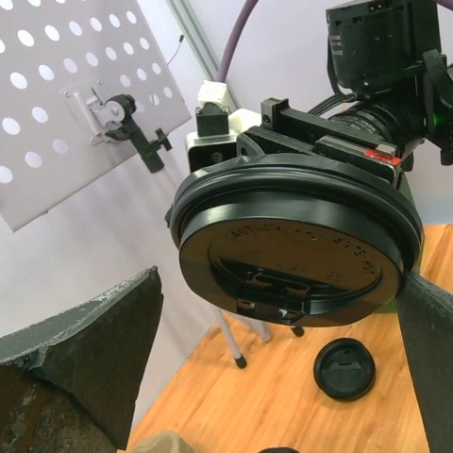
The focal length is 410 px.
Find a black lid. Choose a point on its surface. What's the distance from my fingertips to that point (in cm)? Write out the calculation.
Where the fingertips would meet: at (279, 278), depth ≈ 14.9 cm
Black lid: at (343, 362), depth ≈ 62.6 cm
Ahead = object depth - fingertip depth = 62.6 - 14.9 = 47.7 cm
Right of the fingertips ≈ 9.5 cm
Down from the fingertips ≈ 18.6 cm
Distance = √(ahead² + right² + down²) = √(47.7² + 9.5² + 18.6²) = 52.1 cm
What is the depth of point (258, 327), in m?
0.76
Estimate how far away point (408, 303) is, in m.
0.14
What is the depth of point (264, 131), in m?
0.25
